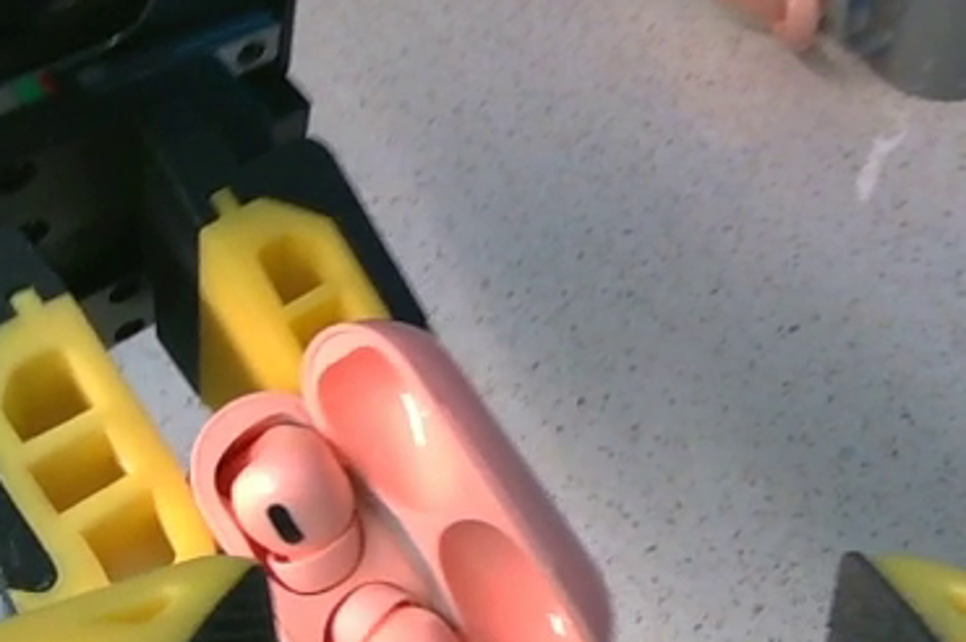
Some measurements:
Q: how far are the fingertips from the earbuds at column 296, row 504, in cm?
approx 5.1 centimetres

